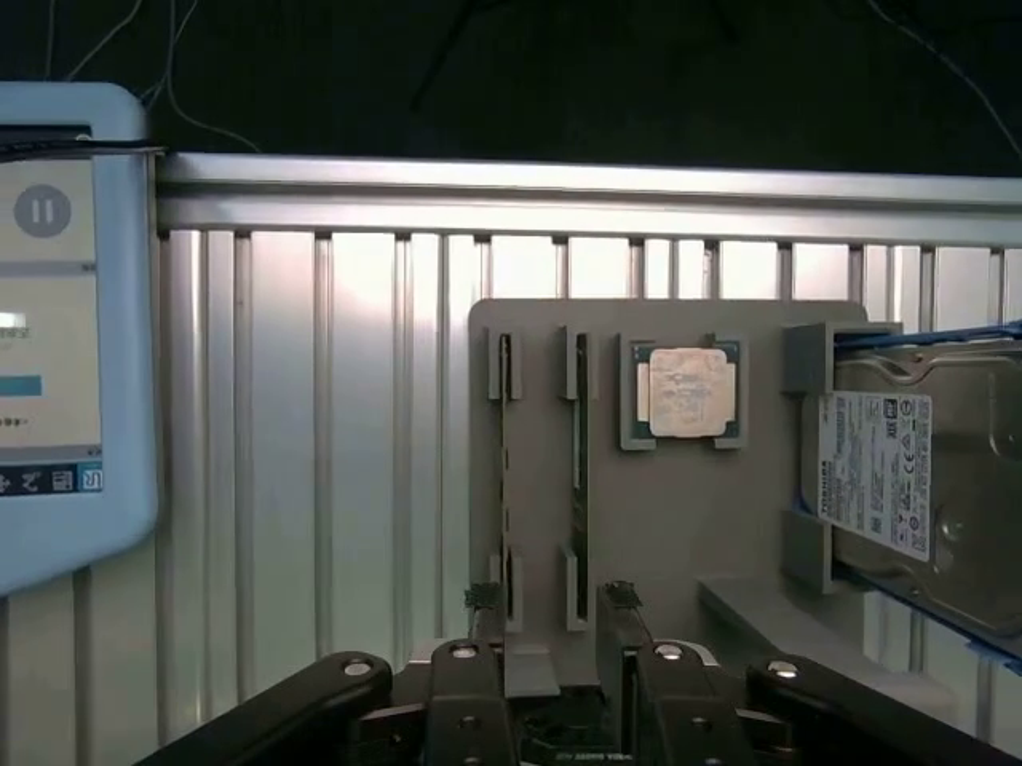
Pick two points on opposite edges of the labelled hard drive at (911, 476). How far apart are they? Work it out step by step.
True size ≈ 10.0 cm
Edges: (911, 347), (911, 604)
Size in pixels = 604 - 347 = 257 px
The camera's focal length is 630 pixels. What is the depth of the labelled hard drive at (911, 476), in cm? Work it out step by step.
Depth = focal length × true size / size in pixels = 630 × 10.0 / 257 = 24.5 cm
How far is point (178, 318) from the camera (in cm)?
31.2
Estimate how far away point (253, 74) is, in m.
1.121
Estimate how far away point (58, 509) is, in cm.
27.4
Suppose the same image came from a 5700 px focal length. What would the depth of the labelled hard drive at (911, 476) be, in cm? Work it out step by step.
Depth = focal length × true size / size in pixels = 5700 × 10.0 / 257 = 221.8 cm
